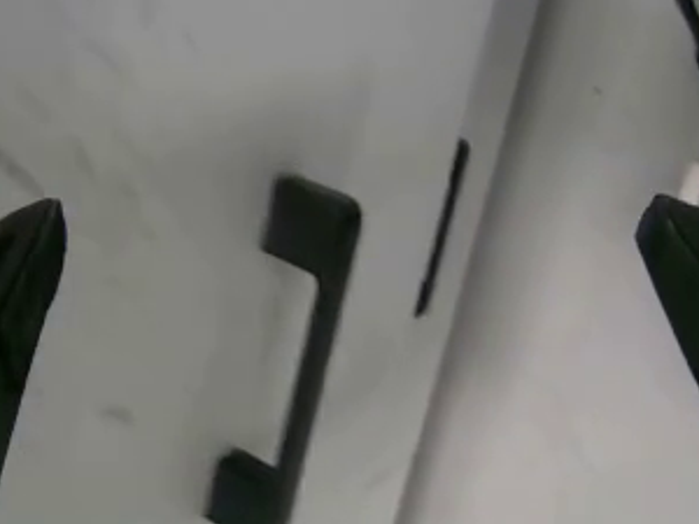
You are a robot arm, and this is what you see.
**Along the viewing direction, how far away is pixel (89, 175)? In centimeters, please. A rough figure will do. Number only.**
20

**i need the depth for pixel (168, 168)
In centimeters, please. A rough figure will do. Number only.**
22

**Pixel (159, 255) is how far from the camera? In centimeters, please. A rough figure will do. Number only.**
23

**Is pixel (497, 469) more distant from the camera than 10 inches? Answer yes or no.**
yes

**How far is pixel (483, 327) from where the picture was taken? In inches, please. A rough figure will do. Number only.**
24

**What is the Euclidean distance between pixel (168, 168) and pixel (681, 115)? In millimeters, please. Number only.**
422

